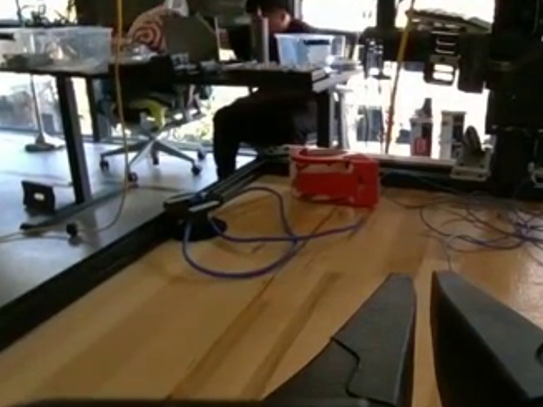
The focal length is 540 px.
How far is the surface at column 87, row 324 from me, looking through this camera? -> ~0.458m
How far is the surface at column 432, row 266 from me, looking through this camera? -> ~0.527m
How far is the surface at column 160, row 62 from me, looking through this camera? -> ~2.573m
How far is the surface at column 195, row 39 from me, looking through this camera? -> ~2.780m
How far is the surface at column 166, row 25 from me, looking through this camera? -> ~2.920m
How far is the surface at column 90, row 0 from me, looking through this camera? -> ~4.469m
